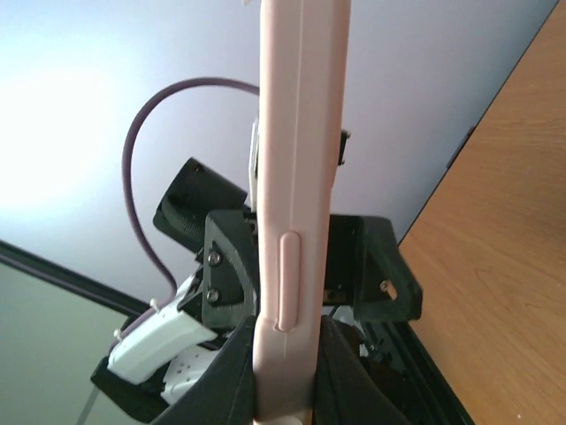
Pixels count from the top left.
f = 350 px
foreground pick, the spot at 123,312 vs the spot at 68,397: the spot at 123,312
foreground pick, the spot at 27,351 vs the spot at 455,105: the spot at 455,105
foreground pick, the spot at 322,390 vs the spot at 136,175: the spot at 322,390
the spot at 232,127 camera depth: 61.9 cm
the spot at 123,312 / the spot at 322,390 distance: 76.7 cm
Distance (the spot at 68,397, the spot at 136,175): 63.7 cm
